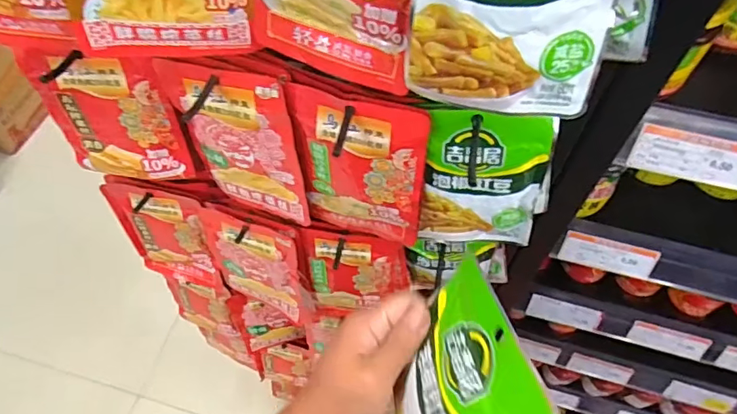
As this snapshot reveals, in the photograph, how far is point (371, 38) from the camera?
1.063ft

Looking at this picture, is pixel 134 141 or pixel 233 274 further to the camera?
pixel 233 274

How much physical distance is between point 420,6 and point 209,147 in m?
0.240

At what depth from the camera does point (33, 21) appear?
0.340m

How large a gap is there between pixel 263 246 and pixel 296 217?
72 mm

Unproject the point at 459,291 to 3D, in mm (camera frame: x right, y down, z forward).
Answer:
(59, 55, 330)

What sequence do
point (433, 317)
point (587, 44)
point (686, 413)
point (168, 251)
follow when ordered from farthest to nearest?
point (686, 413)
point (168, 251)
point (433, 317)
point (587, 44)

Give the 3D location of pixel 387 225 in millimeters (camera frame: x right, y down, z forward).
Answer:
(18, 16, 468)

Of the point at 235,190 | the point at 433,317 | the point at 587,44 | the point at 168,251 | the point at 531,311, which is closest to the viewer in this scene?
the point at 587,44

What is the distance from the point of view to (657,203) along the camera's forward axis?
0.568 metres

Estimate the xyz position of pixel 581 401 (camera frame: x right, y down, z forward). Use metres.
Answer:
(0.418, 0.381, 1.005)

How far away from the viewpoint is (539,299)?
2.302ft

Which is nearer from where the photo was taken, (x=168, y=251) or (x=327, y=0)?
(x=327, y=0)

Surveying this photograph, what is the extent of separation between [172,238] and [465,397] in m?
0.408

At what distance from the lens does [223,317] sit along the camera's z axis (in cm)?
71.9

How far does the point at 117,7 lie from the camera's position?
0.322 metres

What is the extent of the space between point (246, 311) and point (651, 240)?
499 millimetres

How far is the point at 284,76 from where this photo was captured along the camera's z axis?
1.240ft

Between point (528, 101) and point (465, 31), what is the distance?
0.069 metres

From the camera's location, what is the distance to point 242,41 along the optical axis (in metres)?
0.356

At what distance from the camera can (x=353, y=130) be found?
38.0 centimetres

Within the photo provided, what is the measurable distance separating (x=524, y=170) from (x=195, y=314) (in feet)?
1.798

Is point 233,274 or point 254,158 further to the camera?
point 233,274
